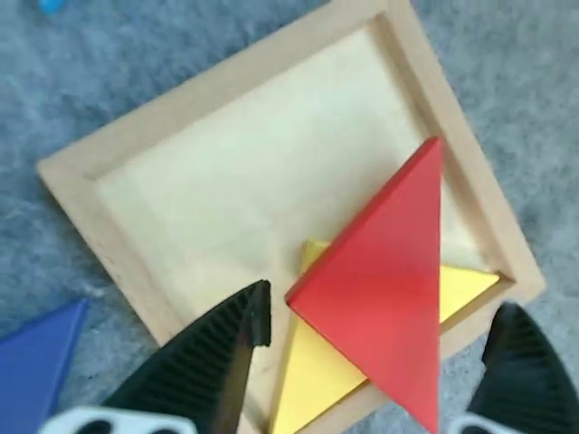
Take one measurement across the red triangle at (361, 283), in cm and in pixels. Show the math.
Physical span ≈ 4.4 cm
Endpoints: (297, 282), (438, 285)
Span in the image = √((438 − 297)² + (285 − 282)²) = 141 px
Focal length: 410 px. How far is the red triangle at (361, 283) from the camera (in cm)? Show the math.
Distance = focal length × physical span / span in the image = 410 × 4.4 / 141 = 12.8 cm
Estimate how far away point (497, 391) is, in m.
0.082
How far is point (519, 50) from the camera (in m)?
0.148
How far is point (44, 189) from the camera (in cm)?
12.0
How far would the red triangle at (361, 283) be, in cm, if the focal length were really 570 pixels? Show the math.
Distance = focal length × physical span / span in the image = 570 × 4.4 / 141 = 17.8 cm
